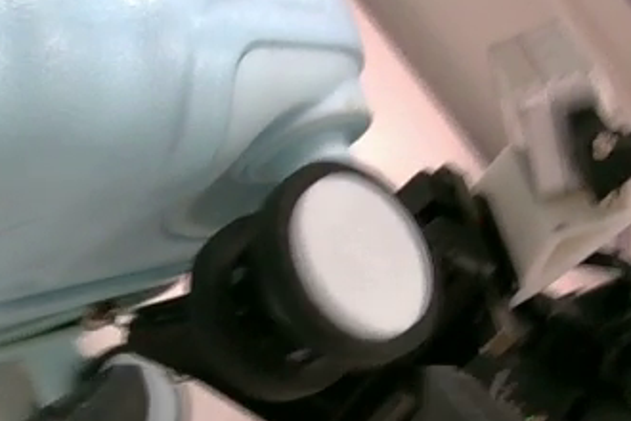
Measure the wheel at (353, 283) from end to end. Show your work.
Physical span ≈ 5.4 cm
Edge pixels: (298, 172), (393, 362)
Span in pixels = √((393 - 298)² + (362 - 172)²) = 212 px
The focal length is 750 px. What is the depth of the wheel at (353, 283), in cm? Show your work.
Distance from the camera = focal length · physical span / span in pixels = 750 · 5.4 / 212 = 19.1 cm
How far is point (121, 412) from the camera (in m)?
0.14
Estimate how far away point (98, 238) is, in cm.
21.5
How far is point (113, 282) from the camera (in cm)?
25.9
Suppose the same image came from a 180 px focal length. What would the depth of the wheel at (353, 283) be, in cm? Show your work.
Distance from the camera = focal length · physical span / span in pixels = 180 · 5.4 / 212 = 4.6 cm
